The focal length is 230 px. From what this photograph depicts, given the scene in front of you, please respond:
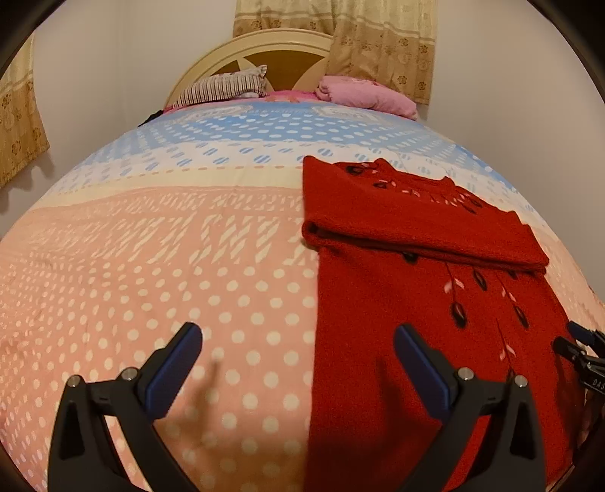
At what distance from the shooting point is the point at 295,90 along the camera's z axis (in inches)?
53.13

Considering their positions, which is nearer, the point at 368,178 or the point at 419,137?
the point at 368,178

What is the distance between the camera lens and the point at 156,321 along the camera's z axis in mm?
153

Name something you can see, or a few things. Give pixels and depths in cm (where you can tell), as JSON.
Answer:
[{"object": "bedspread", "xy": [170, 265], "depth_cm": 19.9}, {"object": "striped pillow", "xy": [223, 87], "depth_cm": 111.3}, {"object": "headboard", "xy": [264, 49]}]

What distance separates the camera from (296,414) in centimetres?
11.4

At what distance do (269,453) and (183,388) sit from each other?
67 millimetres

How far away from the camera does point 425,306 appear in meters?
0.16

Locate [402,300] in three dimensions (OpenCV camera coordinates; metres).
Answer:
(0.083, 0.032, 0.167)

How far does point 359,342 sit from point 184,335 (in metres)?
0.11

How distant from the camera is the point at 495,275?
19.3 cm

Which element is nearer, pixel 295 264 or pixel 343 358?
pixel 343 358

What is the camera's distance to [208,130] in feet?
1.88

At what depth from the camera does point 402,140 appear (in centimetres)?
58.3

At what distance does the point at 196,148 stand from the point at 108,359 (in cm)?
43.8

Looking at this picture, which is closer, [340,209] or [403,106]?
[340,209]

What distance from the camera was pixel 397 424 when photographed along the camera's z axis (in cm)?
10.2

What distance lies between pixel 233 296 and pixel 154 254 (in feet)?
0.36

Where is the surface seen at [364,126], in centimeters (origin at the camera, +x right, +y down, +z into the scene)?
(22.6, -43.7, 64.9)
